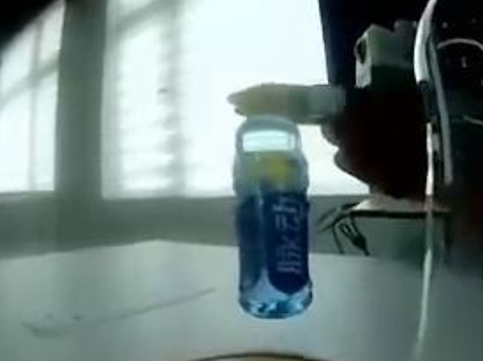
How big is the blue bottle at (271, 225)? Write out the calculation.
Physical span ~ 18.1 cm
Edge pixels: (268, 116), (274, 317)
Span in the image = sqrt((274 - 268)**2 + (317 - 116)**2) = 201 px
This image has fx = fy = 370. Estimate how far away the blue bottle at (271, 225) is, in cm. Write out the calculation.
Distance = focal length * physical span / span in the image = 370 * 18.1 / 201 = 33.3 cm
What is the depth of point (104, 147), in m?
2.409
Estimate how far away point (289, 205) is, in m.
0.319
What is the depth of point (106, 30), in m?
2.373
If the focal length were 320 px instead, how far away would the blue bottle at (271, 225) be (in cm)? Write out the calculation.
Distance = focal length * physical span / span in the image = 320 * 18.1 / 201 = 28.8 cm
